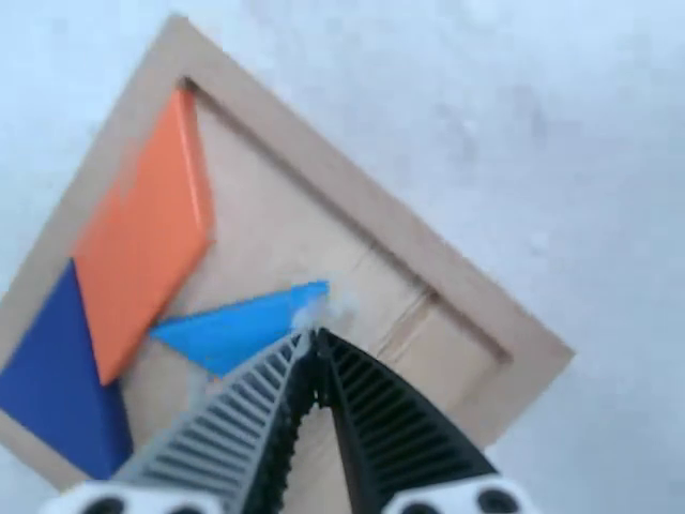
Question: Estimate the camera's range to the square wooden tray at (353, 197).
Answer: Somewhere near 0.113 metres.

Question: How much distance separates the camera from the light blue triangle at (241, 327)?
Answer: Around 0.119 metres.

Question: How far from the dark blue triangle at (54, 375) is the orange parallelogram at (145, 229)?
Answer: roughly 0.046 metres

Question: How far is it from the square wooden tray at (353, 197) over to the light blue triangle at (241, 327)?
Answer: That's roughly 0.042 metres.

Question: How far is pixel (583, 40) away from pixel (647, 283)?
Answer: That's roughly 0.057 metres.

Question: What's the camera depth reading for the dark blue triangle at (54, 375)?
Answer: The camera is 0.124 metres from the dark blue triangle at (54, 375).

Question: How far does pixel (307, 197) lie from the point of view of this shot?
Answer: Estimated at 0.115 metres.

Question: Looking at this photo, what's the depth of the orange parallelogram at (145, 229)?
Answer: It's 0.115 metres away.

